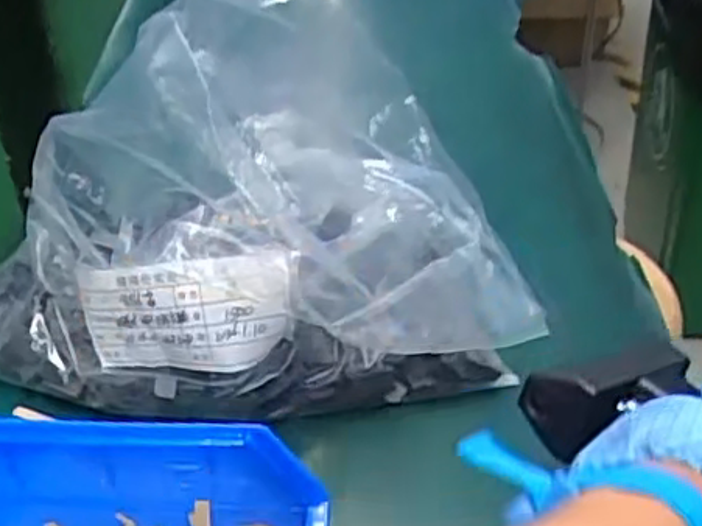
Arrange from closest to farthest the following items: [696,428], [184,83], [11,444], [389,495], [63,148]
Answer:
[696,428] → [11,444] → [184,83] → [63,148] → [389,495]

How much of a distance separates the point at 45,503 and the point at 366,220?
0.570 ft

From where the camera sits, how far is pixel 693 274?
1.39 meters

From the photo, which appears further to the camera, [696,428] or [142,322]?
[142,322]

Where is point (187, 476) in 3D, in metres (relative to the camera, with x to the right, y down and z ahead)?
(-0.060, 0.078, 0.328)

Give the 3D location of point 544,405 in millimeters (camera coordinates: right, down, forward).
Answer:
(72, 54, 348)

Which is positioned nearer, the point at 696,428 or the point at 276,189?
the point at 696,428

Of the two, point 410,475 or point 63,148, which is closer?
point 63,148

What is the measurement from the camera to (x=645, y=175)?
155.7cm

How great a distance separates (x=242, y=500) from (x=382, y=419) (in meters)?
0.11

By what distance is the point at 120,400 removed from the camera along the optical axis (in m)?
0.41

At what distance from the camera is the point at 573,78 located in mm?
2021

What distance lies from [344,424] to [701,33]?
0.97 meters

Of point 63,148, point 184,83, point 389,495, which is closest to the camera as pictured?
point 184,83

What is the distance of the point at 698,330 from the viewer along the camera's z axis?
145.0 centimetres

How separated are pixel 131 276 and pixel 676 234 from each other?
1.11 m

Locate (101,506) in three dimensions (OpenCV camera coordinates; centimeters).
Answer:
(-9.4, 9.2, 33.5)

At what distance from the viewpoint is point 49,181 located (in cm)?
41.5

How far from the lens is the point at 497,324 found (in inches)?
15.97

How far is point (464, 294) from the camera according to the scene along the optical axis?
0.41 meters

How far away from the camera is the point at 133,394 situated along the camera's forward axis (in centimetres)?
40.7

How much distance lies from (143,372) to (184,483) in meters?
0.09

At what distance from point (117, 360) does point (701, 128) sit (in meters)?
1.02
